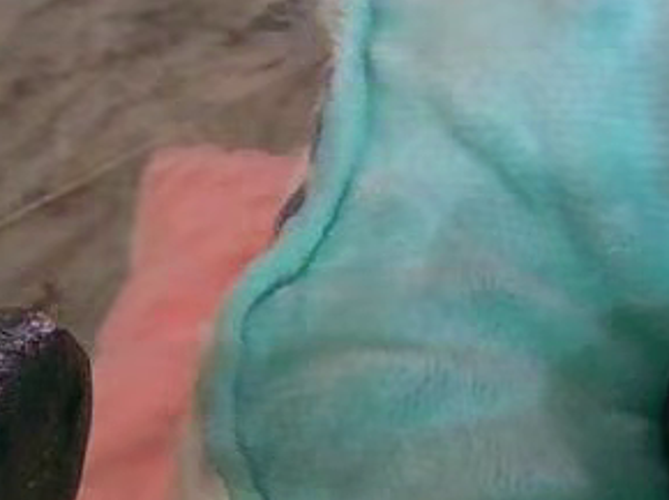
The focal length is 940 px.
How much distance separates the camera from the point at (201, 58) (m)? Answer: Around 0.935 m.
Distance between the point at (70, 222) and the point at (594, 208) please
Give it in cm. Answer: The distance is about 66.2 cm.
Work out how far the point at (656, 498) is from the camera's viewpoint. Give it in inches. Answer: Estimated at 3.6 in.
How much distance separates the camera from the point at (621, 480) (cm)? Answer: Estimated at 9.2 cm.
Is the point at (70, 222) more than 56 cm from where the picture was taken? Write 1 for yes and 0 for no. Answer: 1
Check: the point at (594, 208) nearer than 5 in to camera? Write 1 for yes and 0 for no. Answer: 1
